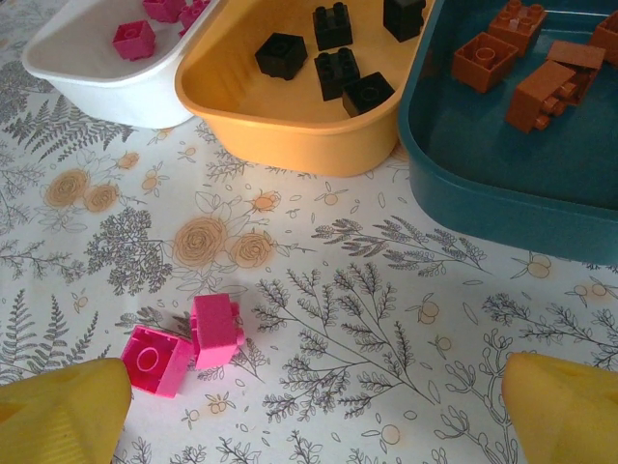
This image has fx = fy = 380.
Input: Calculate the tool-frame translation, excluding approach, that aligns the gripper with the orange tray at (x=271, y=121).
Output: 23 millimetres to the left, then 37 millimetres up.
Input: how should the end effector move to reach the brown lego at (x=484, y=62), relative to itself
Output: 123 millimetres to the right, then 68 millimetres up, then 220 millimetres forward.
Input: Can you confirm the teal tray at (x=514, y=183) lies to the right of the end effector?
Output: Yes.
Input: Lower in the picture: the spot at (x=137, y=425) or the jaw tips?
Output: The spot at (x=137, y=425).
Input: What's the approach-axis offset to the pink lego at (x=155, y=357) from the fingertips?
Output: Around 91 millimetres.
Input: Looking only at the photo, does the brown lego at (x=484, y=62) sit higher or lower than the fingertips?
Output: Higher.
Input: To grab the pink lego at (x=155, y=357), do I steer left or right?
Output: Left.
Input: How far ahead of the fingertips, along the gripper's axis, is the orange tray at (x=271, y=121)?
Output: Around 157 millimetres.
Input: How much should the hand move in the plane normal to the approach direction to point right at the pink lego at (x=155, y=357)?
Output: 88 millimetres to the left, then 80 millimetres down.
